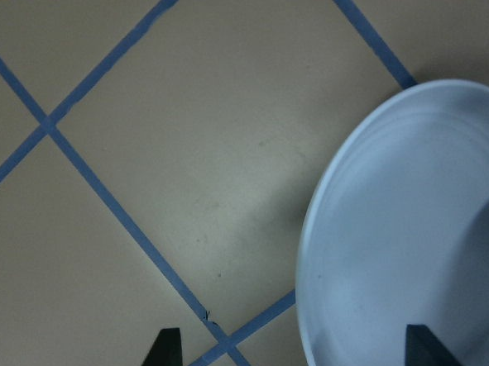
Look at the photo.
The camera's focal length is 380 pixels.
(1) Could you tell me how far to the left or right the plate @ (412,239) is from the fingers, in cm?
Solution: 9.2 right
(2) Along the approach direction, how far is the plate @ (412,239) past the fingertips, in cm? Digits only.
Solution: 11.1
